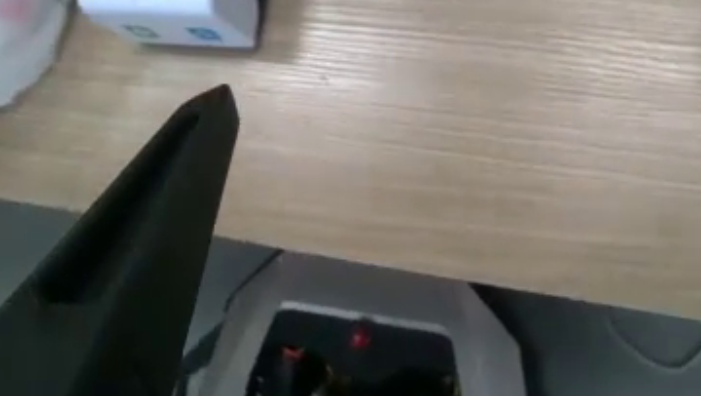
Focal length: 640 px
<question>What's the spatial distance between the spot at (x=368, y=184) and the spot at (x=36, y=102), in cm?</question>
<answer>24.3 cm</answer>
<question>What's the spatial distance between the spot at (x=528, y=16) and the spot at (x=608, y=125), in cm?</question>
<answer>7.2 cm</answer>
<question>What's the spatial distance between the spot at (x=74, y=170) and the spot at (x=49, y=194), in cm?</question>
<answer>2.2 cm</answer>
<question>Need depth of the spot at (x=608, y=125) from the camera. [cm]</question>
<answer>30.8 cm</answer>
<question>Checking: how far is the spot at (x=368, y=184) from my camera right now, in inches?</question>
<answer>13.6 in</answer>
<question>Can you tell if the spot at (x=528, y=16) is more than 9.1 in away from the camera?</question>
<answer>yes</answer>
